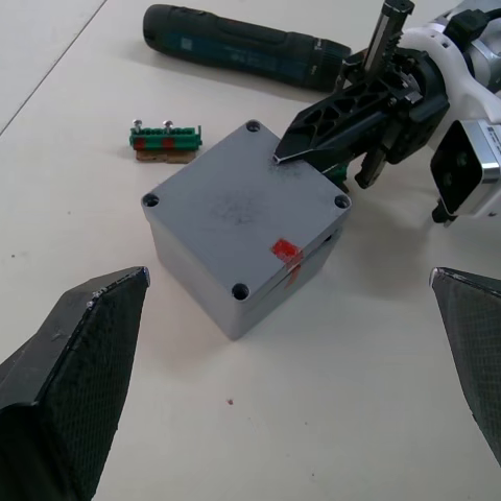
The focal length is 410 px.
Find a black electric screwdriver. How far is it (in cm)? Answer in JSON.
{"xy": [193, 36], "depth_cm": 32.1}
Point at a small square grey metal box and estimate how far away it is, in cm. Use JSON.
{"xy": [246, 227], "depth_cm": 19.2}
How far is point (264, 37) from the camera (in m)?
0.32
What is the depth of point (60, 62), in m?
0.34
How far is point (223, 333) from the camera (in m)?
0.22
